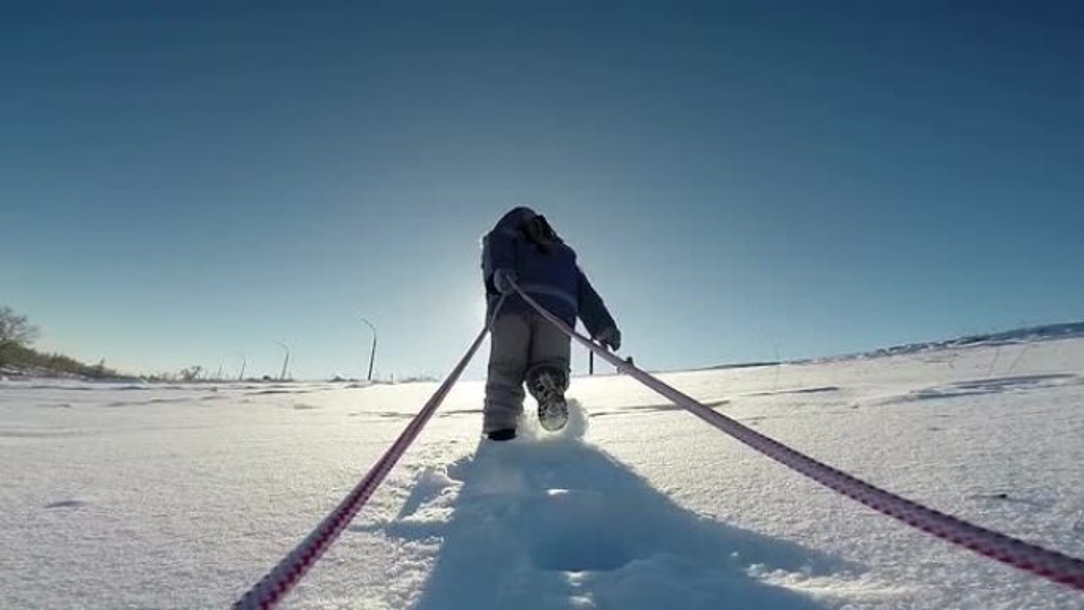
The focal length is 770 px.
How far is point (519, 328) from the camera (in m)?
3.646
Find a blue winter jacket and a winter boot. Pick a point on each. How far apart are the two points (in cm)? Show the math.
Blue winter jacket: at (541, 274), depth ≈ 389.9 cm
Winter boot: at (550, 396), depth ≈ 335.1 cm
Offset across the image ≈ 55.5 cm
Depth offset = 389.9 - 335.1 = 54.8 cm
Distance = √(offset across the image² + depth offset²) = √(55.5² + 54.8²) = 78.0 cm
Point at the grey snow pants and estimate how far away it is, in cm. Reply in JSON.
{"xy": [519, 363], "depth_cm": 358.6}
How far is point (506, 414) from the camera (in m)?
3.335
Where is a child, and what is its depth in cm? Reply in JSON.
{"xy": [528, 328], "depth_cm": 366.0}
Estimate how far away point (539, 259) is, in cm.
392.2
